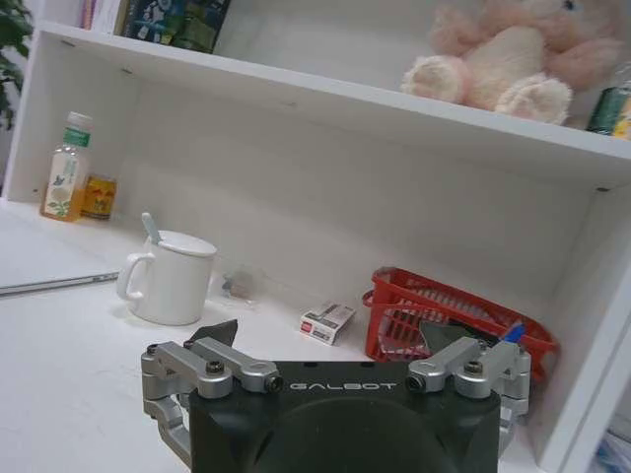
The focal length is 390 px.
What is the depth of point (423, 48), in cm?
67.3
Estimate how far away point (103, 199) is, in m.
0.800
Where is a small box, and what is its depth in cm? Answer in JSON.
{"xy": [325, 321], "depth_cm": 57.7}
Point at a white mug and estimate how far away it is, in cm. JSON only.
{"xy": [172, 279], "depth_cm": 44.9}
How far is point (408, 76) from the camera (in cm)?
48.5
